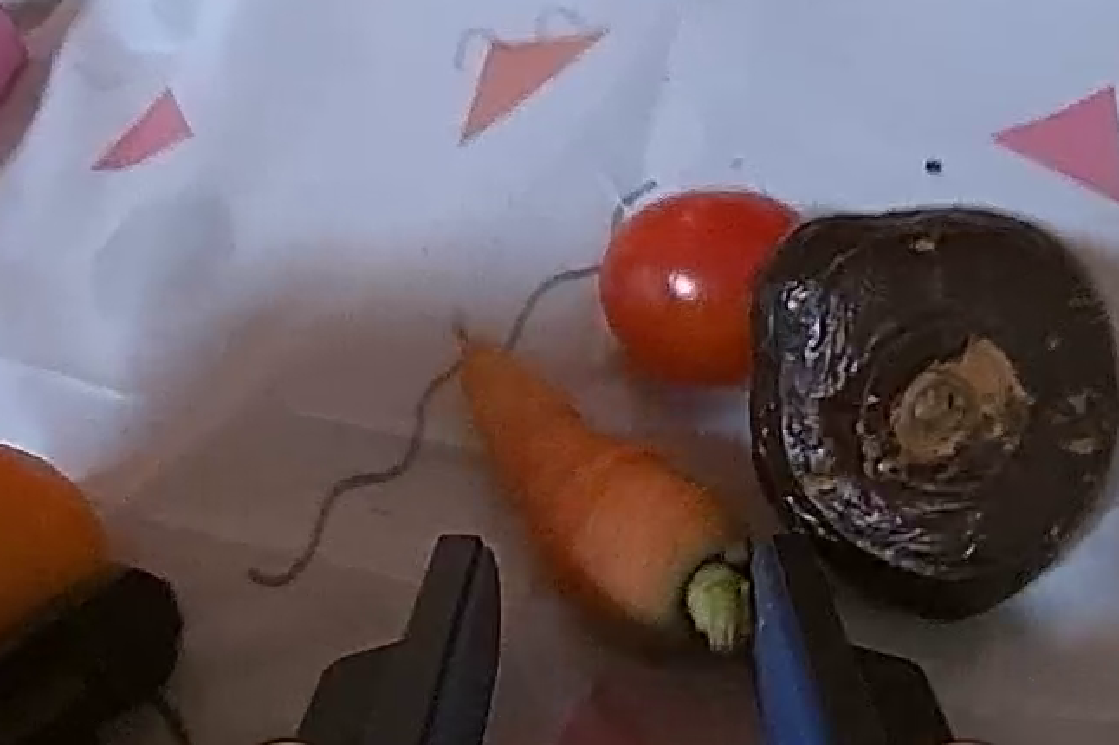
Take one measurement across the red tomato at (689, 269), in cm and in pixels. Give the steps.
True span ≈ 2.6 cm
Edge pixels: (656, 378), (714, 191)
Span in the image = √((714 − 656)² + (378 − 191)²) = 196 px
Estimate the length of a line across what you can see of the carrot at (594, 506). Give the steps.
True span ≈ 2.0 cm
Edge pixels: (547, 575), (638, 445)
Span in the image = √((638 − 547)² + (575 − 445)²) = 159 px
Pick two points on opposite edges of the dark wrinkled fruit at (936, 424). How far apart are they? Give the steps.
True span ≈ 4.7 cm
Edge pixels: (936, 210), (936, 615)
Span in the image = 615 − 210 = 405 px
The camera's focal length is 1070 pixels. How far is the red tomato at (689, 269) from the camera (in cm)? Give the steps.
Distance = focal length × true span / span in the image = 1070 × 2.6 / 196 = 14.2 cm
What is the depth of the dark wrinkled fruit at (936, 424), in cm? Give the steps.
Distance = focal length × true span / span in the image = 1070 × 4.7 / 405 = 12.4 cm
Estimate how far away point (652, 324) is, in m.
0.141
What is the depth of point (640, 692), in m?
0.121
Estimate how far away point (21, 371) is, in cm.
17.3
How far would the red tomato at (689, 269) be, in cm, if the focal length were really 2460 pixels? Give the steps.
Distance = focal length × true span / span in the image = 2460 × 2.6 / 196 = 32.6 cm
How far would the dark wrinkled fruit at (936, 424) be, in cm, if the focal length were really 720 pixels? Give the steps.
Distance = focal length × true span / span in the image = 720 × 4.7 / 405 = 8.4 cm
